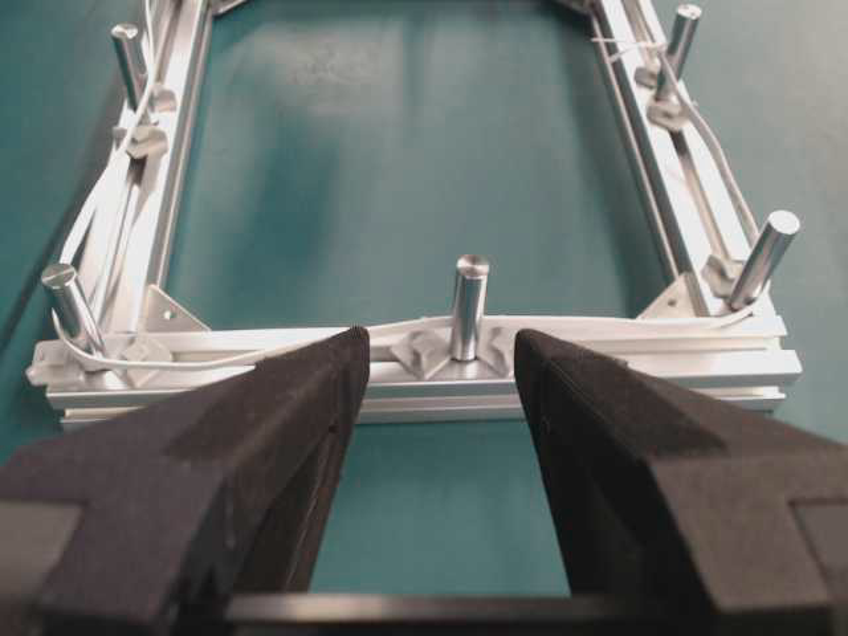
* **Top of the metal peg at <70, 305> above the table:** 8.1cm
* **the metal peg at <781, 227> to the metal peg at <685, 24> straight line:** 14.9cm
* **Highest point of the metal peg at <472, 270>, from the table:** 8.2cm
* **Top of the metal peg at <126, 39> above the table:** 8.6cm
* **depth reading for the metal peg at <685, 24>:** 41.6cm
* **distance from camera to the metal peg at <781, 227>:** 31.7cm
